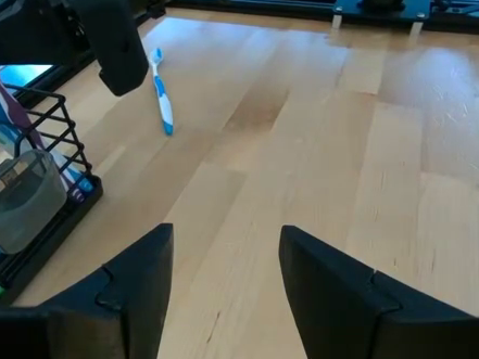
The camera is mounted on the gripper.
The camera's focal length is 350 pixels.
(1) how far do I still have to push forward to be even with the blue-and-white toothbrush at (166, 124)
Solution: 28.1 centimetres.
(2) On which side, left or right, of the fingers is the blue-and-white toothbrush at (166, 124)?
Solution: Left.
